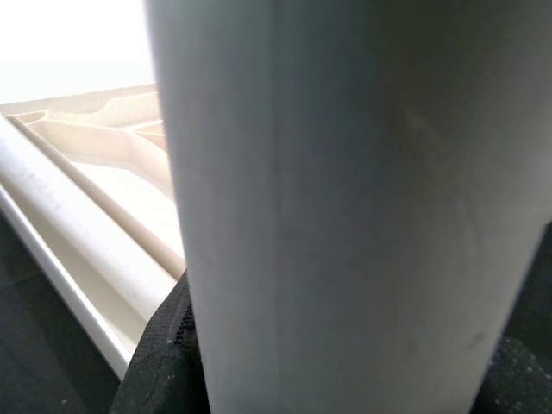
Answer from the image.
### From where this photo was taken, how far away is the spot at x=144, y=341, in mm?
66 millimeters.

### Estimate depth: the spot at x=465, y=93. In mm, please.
48 millimeters.

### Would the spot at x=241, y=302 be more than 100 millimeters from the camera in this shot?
No.

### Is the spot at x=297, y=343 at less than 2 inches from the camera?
No.

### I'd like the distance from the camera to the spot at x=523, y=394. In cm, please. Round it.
6 centimeters.

